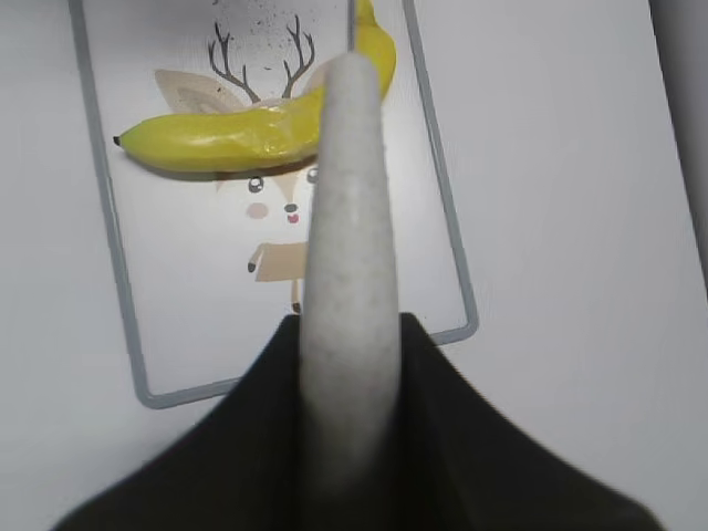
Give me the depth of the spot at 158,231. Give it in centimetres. 34 cm.
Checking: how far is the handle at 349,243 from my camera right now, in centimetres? 9 cm.
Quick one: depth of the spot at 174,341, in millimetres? 338 mm.
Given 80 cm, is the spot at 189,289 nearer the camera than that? Yes.
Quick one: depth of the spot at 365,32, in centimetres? 35 cm.
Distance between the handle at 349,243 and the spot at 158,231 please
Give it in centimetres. 28 cm.
